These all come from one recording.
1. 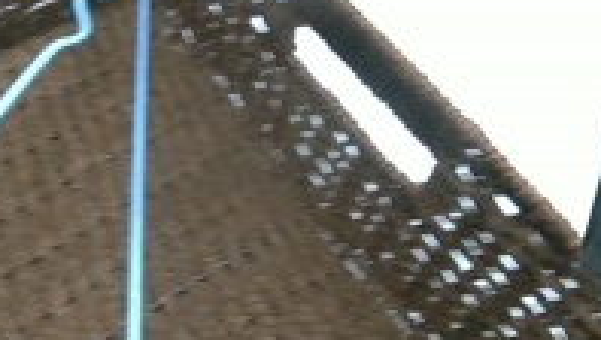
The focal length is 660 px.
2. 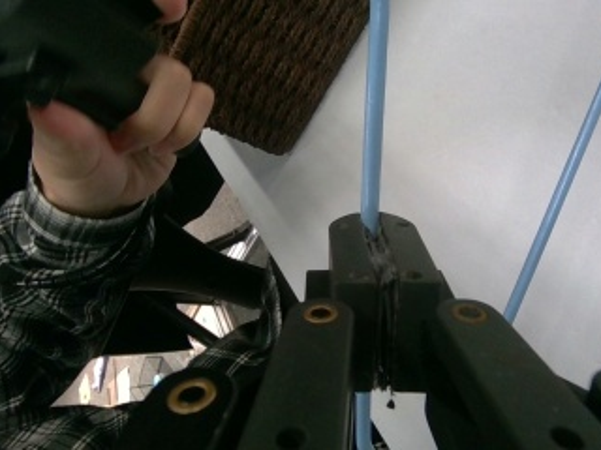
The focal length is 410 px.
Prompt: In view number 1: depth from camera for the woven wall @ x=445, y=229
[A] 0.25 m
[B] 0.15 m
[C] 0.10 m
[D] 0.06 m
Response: A

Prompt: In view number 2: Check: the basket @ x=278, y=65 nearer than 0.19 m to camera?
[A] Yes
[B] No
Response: B

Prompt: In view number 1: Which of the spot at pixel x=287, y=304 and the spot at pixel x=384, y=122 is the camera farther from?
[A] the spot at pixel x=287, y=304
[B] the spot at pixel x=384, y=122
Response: B

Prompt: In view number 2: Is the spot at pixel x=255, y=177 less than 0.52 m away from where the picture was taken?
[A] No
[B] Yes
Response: B

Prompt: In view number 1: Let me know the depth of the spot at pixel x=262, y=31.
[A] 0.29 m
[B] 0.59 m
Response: A

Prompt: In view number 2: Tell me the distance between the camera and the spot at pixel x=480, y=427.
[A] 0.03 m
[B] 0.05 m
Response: B

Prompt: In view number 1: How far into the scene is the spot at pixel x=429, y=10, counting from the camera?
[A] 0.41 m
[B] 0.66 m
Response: A

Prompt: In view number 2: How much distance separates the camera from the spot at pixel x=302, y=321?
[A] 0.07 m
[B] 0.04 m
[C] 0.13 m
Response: A

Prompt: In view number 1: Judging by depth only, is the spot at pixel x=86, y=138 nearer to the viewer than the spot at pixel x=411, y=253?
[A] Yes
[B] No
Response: B

